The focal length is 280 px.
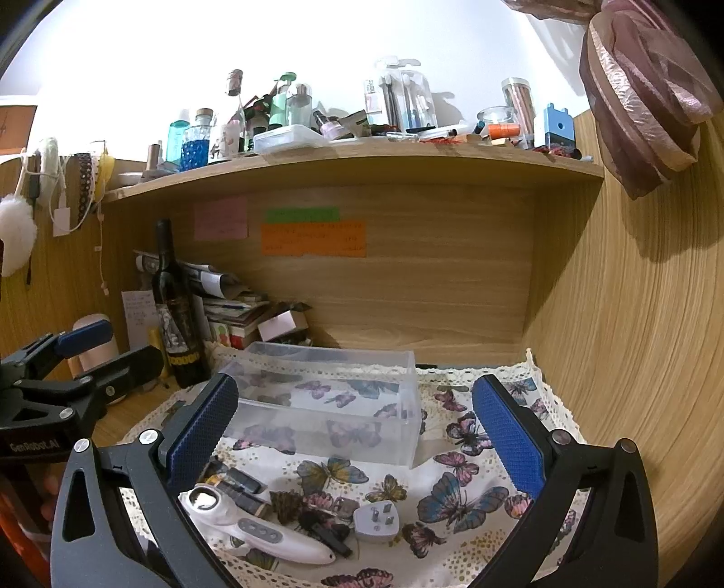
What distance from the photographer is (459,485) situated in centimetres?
23.8

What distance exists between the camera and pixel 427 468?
0.268 m

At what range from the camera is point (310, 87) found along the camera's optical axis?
340 mm

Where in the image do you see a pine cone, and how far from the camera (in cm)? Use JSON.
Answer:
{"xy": [288, 505], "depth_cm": 21.5}

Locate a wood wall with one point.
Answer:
(634, 339)

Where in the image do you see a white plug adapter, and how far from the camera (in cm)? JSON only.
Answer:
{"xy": [378, 520], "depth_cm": 18.8}

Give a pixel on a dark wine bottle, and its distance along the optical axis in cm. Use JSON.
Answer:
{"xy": [177, 312], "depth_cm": 38.4}

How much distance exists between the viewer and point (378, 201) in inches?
18.35

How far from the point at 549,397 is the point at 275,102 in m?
0.642

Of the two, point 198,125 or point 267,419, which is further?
point 198,125

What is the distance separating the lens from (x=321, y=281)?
52.4cm

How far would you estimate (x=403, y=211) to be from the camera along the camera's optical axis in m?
0.464

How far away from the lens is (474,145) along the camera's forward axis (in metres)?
0.231

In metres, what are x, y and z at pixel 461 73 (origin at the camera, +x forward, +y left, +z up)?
(0.382, -0.208, 0.443)

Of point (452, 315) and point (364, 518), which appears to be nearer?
point (364, 518)

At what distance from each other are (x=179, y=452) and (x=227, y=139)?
0.375 metres

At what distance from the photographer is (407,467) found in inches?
10.71

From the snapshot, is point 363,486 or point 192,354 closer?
point 363,486

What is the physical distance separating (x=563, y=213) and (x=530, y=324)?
215 millimetres

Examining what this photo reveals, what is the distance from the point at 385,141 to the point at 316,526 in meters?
0.369

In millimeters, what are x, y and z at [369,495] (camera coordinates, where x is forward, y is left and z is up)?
(235, -15, -200)
